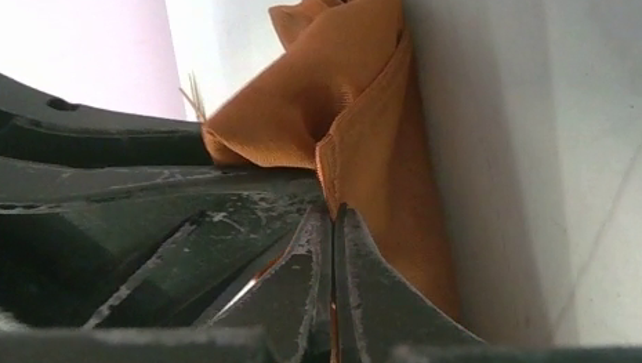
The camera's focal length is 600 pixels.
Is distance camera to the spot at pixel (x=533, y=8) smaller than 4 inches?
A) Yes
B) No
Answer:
B) No
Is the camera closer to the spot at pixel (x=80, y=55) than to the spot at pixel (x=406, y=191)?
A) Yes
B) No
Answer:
B) No
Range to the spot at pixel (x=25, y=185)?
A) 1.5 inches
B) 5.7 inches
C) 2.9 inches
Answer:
B) 5.7 inches
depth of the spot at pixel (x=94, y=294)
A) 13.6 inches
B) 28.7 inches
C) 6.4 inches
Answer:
C) 6.4 inches
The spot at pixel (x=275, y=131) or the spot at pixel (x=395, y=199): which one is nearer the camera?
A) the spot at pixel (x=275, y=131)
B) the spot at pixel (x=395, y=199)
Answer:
A) the spot at pixel (x=275, y=131)
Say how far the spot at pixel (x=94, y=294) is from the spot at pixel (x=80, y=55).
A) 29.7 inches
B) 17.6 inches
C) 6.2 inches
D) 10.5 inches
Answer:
A) 29.7 inches
